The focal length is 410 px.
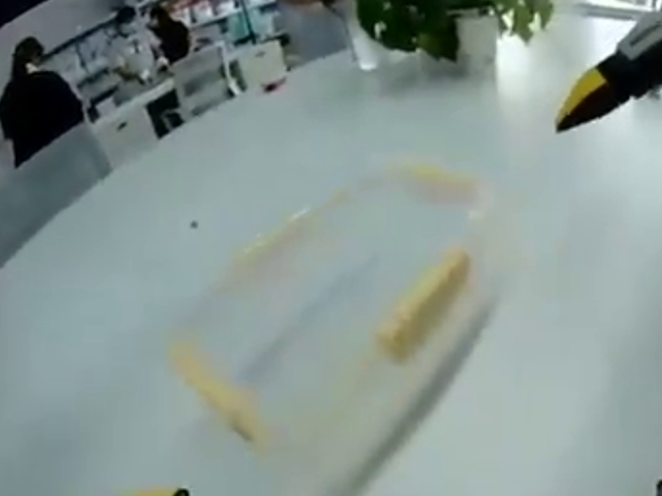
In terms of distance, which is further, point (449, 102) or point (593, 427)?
point (449, 102)

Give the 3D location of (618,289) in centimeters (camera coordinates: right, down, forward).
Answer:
(18.3, 2.2, 21.5)

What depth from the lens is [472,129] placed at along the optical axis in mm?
469

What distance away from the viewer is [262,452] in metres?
0.204

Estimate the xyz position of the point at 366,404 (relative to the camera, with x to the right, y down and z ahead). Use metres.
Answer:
(0.017, 0.085, 0.210)

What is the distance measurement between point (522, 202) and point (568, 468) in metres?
0.232

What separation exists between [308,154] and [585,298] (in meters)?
0.395

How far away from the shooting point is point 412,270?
28.8 centimetres

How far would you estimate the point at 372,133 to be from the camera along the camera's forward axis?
0.533 m

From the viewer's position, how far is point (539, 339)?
207 mm

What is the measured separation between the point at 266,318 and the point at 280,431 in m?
0.097

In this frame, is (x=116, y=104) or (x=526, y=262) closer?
(x=526, y=262)

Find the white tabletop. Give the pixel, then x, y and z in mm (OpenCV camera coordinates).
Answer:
(568, 416), at (115, 82, 164)

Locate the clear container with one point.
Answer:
(328,310)

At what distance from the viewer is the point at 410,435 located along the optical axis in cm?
18.7

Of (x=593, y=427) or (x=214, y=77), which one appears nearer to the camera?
(x=593, y=427)

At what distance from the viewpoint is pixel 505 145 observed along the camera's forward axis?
0.415 metres

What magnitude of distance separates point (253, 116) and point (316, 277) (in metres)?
0.604

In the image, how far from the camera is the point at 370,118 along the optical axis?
1.932 ft
